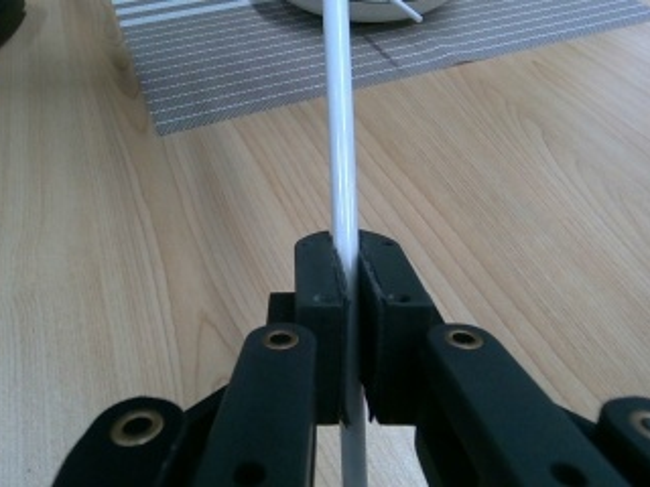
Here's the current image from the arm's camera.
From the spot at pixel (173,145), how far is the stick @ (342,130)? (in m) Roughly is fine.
0.19 meters
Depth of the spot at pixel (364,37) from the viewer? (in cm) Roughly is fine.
35 centimeters
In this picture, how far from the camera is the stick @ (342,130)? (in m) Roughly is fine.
0.10 meters
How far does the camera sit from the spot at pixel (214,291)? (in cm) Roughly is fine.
20 centimeters
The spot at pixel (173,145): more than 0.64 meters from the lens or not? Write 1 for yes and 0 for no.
0
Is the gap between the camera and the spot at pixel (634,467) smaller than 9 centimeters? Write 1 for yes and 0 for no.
1
